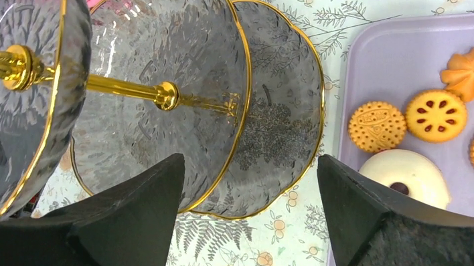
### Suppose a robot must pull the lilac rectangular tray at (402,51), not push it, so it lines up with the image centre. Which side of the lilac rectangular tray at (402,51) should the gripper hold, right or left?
left

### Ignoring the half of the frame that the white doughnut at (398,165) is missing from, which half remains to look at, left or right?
right

